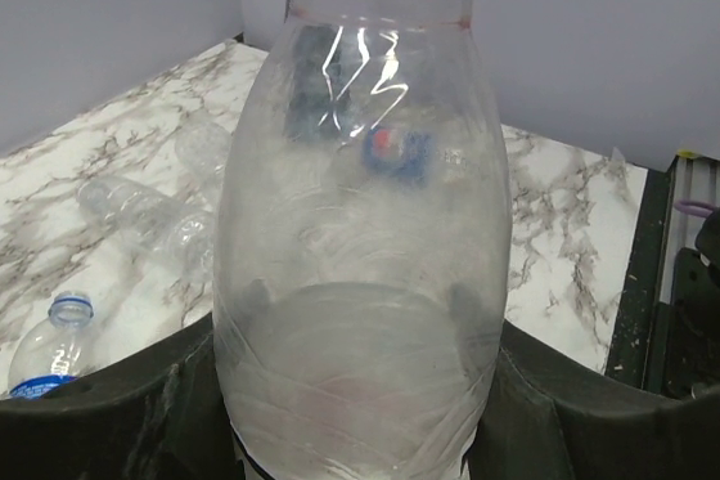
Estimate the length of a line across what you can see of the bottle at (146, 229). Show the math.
True size ≈ 5.9 cm
Endpoints: (138, 249), (161, 195)
Size in pixels = √((161 - 138)² + (249 - 195)²) = 59 px
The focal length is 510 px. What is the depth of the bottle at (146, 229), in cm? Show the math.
Depth = focal length × true size / size in pixels = 510 × 5.9 / 59 = 51.0 cm
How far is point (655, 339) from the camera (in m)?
0.467
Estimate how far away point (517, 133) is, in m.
0.713
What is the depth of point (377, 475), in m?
0.086
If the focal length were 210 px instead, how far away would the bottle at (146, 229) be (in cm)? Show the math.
Depth = focal length × true size / size in pixels = 210 × 5.9 / 59 = 21.0 cm
